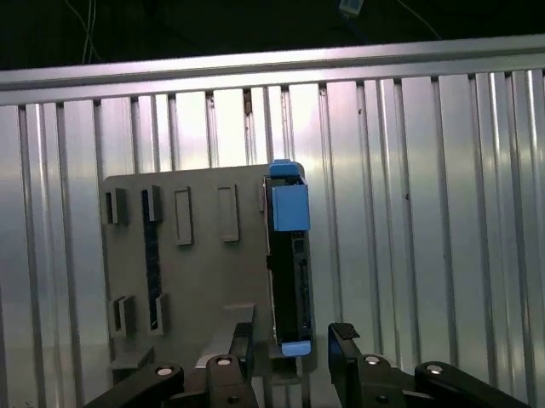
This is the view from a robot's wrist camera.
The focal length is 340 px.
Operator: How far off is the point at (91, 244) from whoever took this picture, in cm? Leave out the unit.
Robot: 35.5
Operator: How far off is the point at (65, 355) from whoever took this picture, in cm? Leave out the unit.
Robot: 35.5
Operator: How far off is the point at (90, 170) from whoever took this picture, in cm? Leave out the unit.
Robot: 35.6
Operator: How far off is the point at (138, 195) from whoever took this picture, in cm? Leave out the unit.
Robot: 34.5
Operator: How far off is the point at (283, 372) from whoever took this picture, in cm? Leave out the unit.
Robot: 31.7
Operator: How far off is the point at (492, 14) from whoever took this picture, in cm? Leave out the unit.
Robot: 119.2
